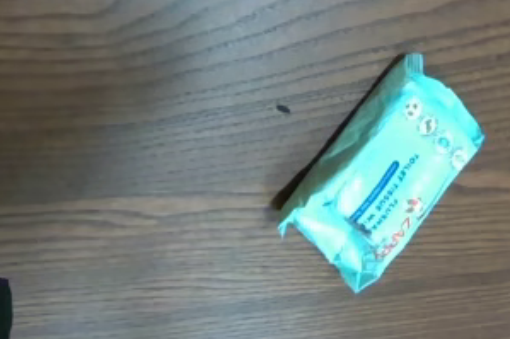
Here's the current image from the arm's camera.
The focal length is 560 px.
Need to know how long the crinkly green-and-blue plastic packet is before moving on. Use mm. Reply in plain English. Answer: The object referred to as the crinkly green-and-blue plastic packet is roughly 119 millimetres long.
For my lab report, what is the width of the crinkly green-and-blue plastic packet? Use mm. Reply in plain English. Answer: For the crinkly green-and-blue plastic packet, the width is 69 millimetres.
